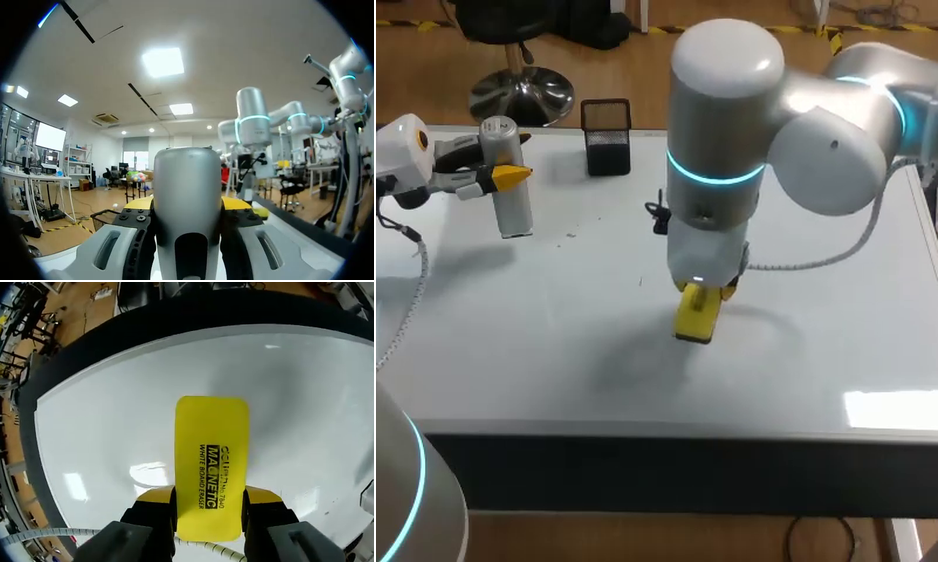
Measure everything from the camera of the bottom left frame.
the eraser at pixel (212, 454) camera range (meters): 0.088
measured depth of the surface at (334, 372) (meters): 0.151
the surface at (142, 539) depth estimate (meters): 0.047
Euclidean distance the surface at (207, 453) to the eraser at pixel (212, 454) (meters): 0.003
